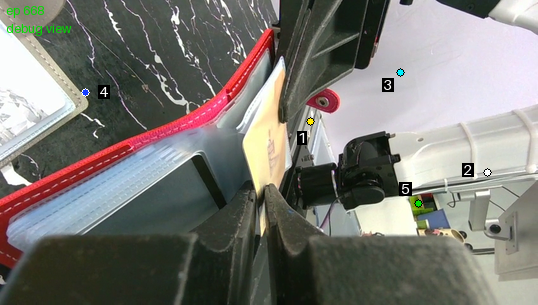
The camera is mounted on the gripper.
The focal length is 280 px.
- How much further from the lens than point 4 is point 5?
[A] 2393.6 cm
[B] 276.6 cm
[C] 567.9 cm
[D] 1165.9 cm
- B
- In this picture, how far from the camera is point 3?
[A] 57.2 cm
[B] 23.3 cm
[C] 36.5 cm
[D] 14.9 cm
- A
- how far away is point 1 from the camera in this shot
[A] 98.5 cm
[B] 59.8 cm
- B
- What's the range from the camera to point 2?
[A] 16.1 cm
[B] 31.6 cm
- B
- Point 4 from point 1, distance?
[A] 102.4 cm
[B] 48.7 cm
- B
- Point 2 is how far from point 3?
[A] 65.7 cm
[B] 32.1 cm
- B
